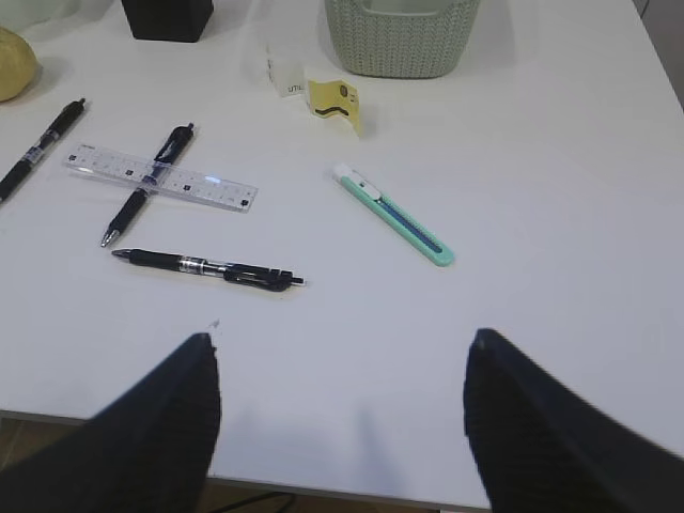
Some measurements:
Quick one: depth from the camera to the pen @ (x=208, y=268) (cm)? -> 38.8 cm
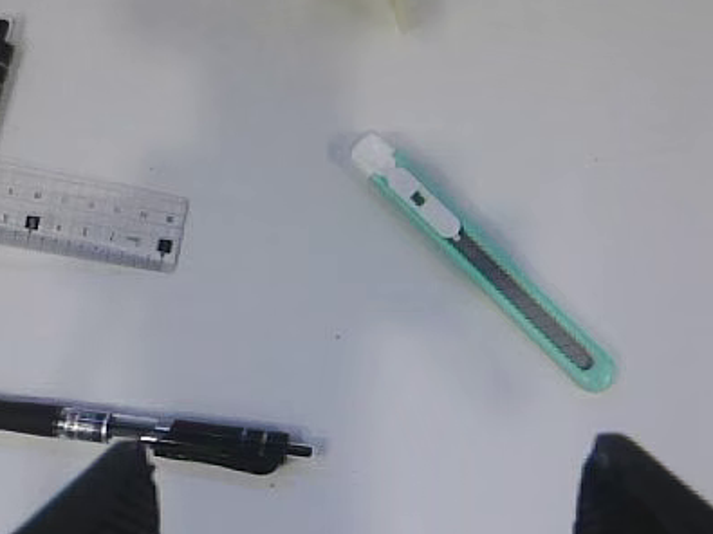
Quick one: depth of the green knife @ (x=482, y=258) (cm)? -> 32.6 cm
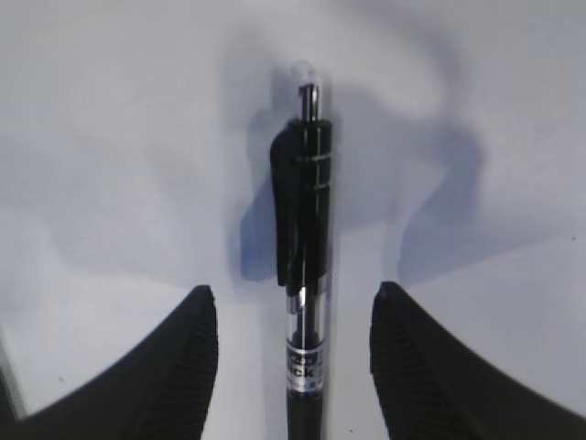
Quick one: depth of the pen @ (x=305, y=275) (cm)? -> 12.3 cm
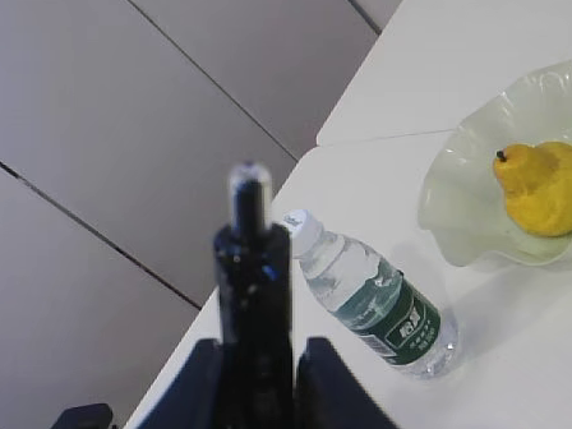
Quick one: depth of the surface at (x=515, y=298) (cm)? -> 50.7 cm
